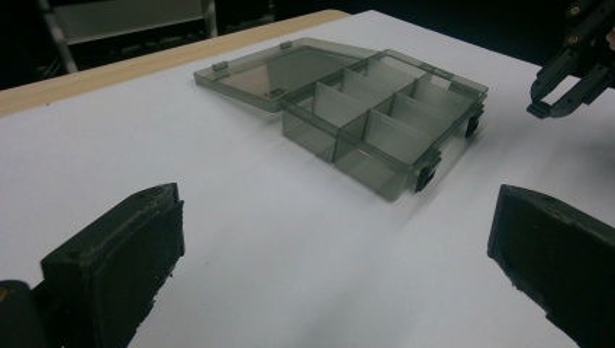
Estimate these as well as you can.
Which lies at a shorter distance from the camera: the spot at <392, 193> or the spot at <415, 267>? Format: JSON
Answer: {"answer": "spot at <415, 267>"}
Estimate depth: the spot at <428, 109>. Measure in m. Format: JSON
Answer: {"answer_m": 0.298}
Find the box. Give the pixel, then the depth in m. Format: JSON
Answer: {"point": [377, 109], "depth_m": 0.297}
